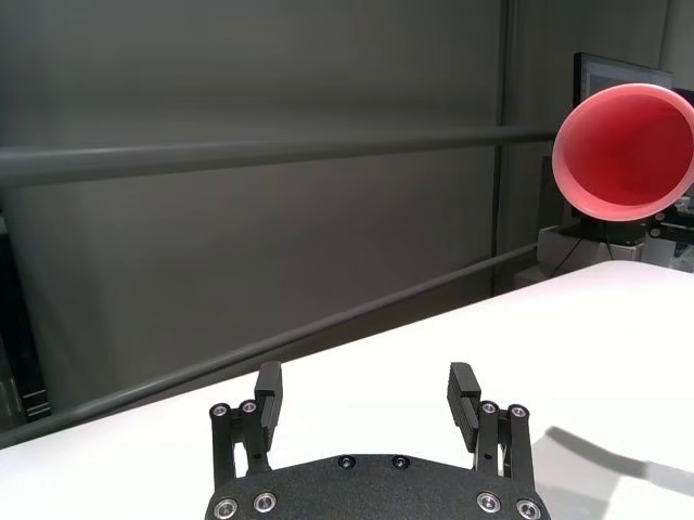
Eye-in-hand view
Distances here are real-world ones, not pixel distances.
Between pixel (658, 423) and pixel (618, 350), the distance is 5.2 inches.
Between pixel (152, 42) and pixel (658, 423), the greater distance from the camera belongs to pixel (152, 42).
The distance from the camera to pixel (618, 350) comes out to 18.6 inches.
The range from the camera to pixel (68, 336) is 29.2 inches.
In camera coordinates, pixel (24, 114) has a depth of 25.6 inches.
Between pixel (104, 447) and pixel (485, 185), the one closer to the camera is pixel (104, 447).
